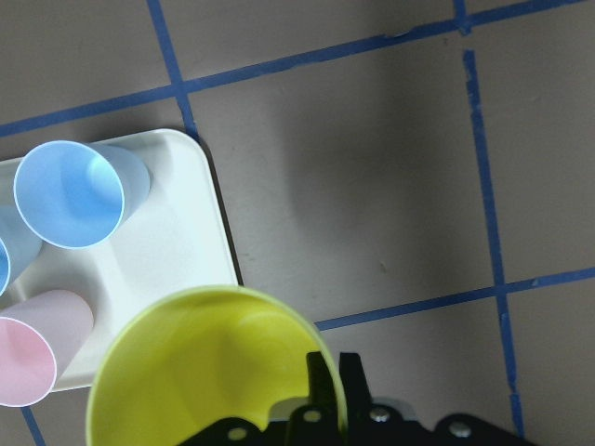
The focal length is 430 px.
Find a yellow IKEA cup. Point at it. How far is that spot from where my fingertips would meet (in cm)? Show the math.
Where the fingertips would meet: pixel (333, 379), depth ~ 16.0 cm
Yellow IKEA cup: pixel (214, 353), depth ~ 19.8 cm
Ahead = object depth - fingertip depth = 19.8 - 16.0 = 3.8 cm
Right of the fingertips ~ -5.2 cm
Down from the fingertips ~ 0.2 cm
Distance = sqrt(ahead**2 + right**2 + down**2) = sqrt(3.8**2 + (-5.2)**2 + 0.2**2) = 6.4 cm
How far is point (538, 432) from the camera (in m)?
0.435
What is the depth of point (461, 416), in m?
0.107
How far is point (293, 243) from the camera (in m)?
0.391
